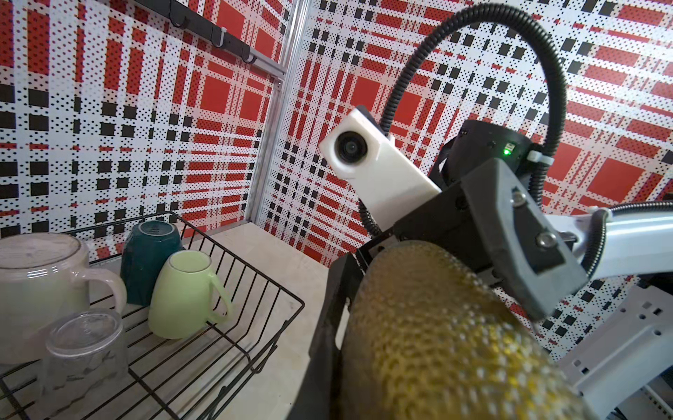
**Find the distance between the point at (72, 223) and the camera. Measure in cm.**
The camera is separated from the point at (72, 223) by 43 cm.

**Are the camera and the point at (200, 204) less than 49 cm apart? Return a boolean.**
False

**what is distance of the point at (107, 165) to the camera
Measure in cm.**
Measured from the camera, the point at (107, 165) is 44 cm away.

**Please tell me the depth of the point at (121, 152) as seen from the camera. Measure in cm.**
Looking through the camera, the point at (121, 152) is about 45 cm away.

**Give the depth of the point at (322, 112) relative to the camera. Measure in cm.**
The distance between the camera and the point at (322, 112) comes out to 71 cm.

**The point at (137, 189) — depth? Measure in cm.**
Measured from the camera, the point at (137, 189) is 51 cm away.

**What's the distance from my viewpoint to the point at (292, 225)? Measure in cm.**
From the viewpoint of this photo, the point at (292, 225) is 81 cm away.

